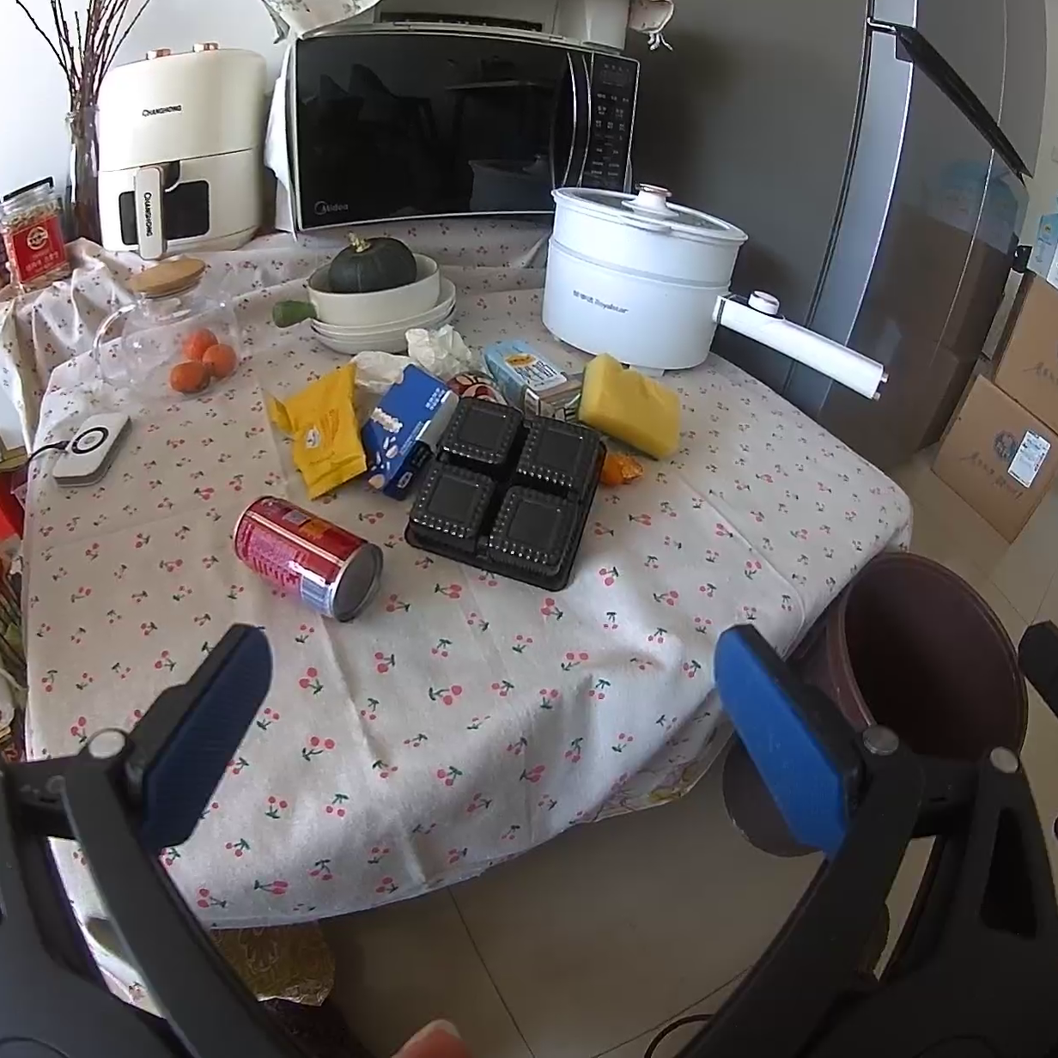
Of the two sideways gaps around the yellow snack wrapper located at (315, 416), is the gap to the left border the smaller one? Yes
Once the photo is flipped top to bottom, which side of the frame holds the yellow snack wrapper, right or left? Left
